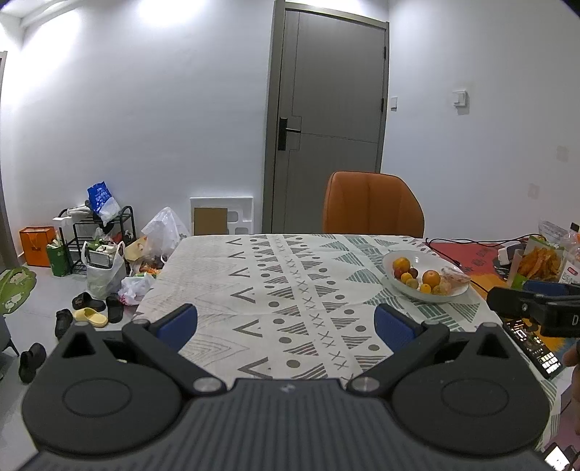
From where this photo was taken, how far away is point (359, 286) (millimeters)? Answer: 525 mm
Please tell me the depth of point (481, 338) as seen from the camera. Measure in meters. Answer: 0.070 m
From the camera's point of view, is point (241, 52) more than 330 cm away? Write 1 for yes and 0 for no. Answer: 0
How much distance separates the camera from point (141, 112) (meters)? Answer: 1.542 m
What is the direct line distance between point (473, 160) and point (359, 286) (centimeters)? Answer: 100.9 cm
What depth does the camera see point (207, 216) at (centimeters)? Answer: 184.9 cm
